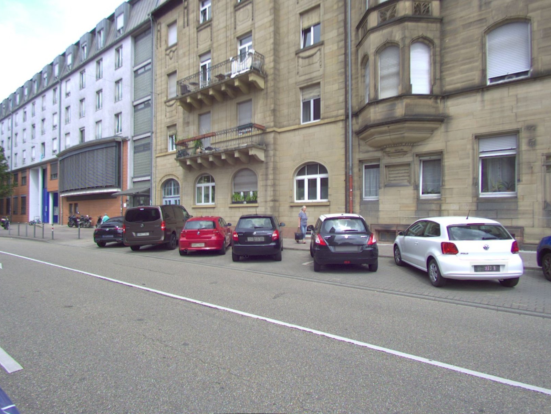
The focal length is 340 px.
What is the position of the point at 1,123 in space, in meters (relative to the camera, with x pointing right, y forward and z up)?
(-42.51, 50.65, 12.58)

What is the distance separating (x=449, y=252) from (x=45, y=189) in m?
47.9

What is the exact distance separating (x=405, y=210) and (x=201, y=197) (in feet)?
41.3

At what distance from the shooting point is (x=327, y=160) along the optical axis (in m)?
15.9

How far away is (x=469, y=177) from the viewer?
12464 millimetres

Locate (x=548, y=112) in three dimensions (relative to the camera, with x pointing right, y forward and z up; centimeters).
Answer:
(844, 1124, 284)

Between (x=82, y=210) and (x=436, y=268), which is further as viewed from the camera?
(x=82, y=210)

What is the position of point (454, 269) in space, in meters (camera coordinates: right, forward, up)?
(3.60, 7.20, -1.23)

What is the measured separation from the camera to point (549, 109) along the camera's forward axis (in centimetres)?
1122

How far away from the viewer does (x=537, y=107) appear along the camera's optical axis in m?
11.4

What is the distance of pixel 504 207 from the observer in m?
11.9

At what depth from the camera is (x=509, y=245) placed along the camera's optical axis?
23.4 ft

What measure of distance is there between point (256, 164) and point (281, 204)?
2.48 meters

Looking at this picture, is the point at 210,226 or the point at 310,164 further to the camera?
the point at 310,164

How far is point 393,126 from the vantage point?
43.1ft

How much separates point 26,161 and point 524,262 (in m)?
52.4

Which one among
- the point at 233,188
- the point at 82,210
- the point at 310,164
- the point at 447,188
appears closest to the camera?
the point at 447,188

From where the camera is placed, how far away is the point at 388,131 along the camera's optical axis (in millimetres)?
13391

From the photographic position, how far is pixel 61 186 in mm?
33459

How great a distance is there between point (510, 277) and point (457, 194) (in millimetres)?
6111

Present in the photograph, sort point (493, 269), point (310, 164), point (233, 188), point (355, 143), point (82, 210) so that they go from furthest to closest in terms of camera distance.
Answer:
point (82, 210) → point (233, 188) → point (310, 164) → point (355, 143) → point (493, 269)

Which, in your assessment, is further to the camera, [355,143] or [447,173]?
[355,143]

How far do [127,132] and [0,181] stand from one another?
1049 inches
